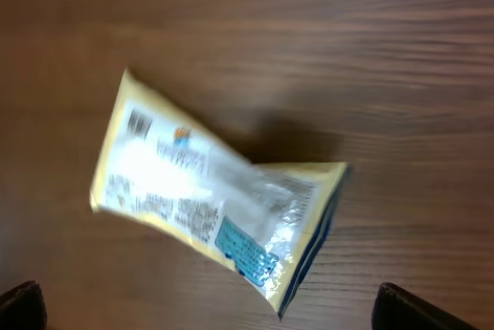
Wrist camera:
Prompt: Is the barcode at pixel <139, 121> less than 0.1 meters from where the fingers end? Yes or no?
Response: No.

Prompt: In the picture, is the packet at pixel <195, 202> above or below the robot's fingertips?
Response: Above.

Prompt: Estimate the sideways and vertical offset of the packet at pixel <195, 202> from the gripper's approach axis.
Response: Left 11 millimeters, then down 62 millimeters.

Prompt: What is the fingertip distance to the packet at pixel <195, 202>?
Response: Approximately 181 millimeters.

